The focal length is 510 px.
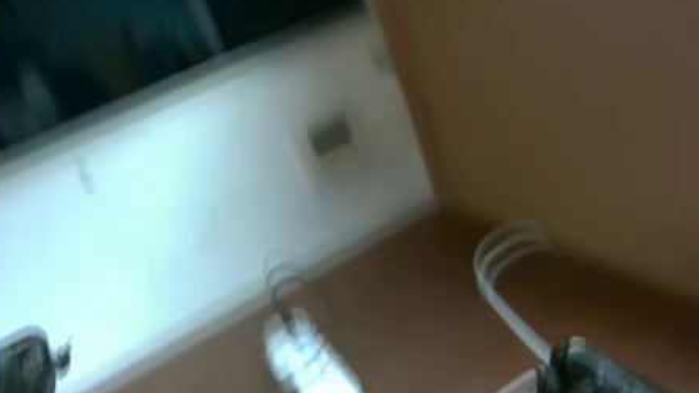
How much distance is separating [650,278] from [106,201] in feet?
2.554

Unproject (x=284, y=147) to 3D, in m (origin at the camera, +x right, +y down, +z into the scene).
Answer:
(-0.118, -0.089, 0.916)

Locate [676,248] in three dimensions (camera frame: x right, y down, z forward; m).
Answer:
(0.369, 0.058, 0.618)

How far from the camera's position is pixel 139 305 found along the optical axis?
33.83 inches

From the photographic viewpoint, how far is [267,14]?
89.2cm

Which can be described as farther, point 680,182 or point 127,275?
point 127,275

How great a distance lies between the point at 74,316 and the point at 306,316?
38.3 cm

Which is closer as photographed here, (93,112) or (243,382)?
(243,382)

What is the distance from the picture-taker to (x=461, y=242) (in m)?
0.881

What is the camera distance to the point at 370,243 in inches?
37.87

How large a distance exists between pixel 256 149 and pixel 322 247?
24.1 cm

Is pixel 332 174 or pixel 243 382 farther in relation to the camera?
pixel 332 174

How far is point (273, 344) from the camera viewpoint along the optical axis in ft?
2.283

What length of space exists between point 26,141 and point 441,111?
26.53 inches

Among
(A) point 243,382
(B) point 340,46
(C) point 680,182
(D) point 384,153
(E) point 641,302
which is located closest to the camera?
(C) point 680,182

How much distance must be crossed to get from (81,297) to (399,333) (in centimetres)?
51.5

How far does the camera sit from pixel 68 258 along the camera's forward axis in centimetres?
78.5

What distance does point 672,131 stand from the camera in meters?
0.536

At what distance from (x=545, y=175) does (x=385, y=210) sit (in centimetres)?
37.5

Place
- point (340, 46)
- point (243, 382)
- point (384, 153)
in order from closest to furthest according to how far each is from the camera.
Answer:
1. point (243, 382)
2. point (340, 46)
3. point (384, 153)

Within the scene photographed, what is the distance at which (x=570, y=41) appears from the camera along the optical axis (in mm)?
584

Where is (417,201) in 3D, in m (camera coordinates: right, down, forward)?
(0.135, 0.009, 1.058)

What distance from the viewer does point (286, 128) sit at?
2.983 ft
